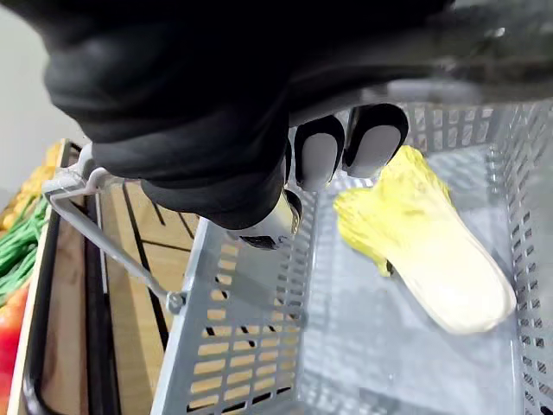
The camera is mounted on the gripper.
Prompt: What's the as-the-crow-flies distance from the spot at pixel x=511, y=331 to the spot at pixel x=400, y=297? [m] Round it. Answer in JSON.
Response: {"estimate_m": 0.09}

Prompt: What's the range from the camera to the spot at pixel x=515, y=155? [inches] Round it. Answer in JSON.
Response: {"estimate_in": 10}

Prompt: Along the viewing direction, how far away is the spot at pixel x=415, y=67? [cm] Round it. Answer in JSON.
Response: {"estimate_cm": 6}

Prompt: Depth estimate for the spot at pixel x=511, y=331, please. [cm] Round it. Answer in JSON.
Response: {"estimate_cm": 23}

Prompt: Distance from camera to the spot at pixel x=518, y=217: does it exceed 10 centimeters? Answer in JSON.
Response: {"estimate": true}

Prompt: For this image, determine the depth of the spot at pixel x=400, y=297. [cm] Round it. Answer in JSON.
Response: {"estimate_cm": 29}

